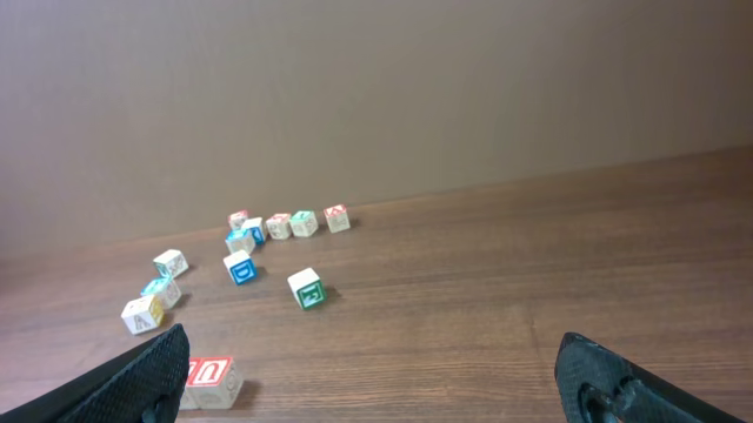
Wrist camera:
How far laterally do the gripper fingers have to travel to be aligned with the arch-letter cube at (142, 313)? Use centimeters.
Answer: Left: 26.7 cm.
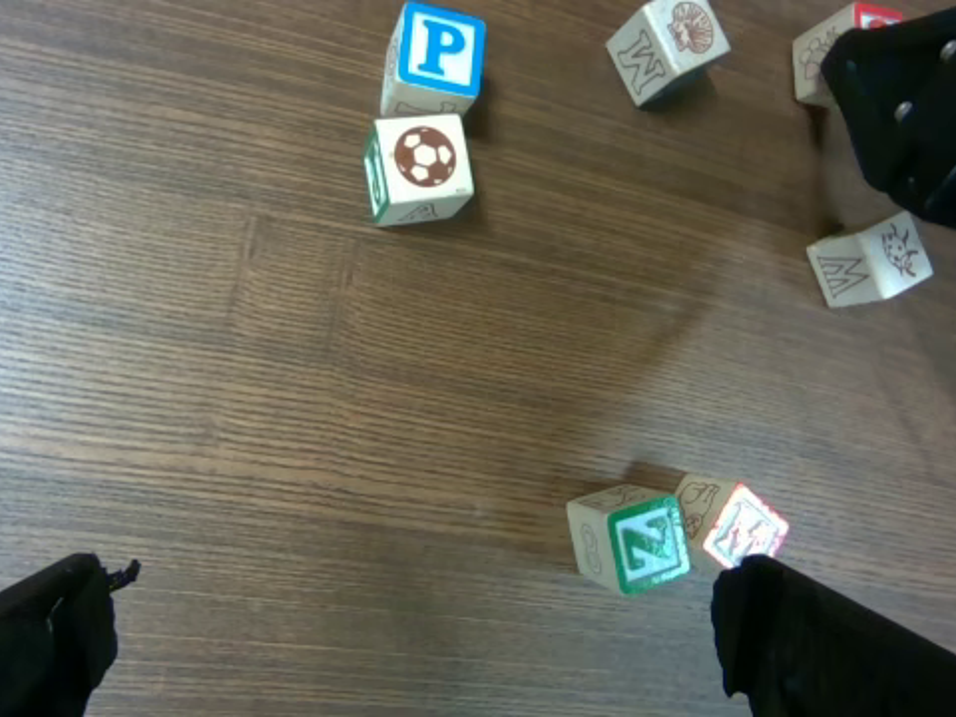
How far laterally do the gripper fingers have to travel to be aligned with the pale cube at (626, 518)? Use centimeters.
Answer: Right: 7.2 cm.
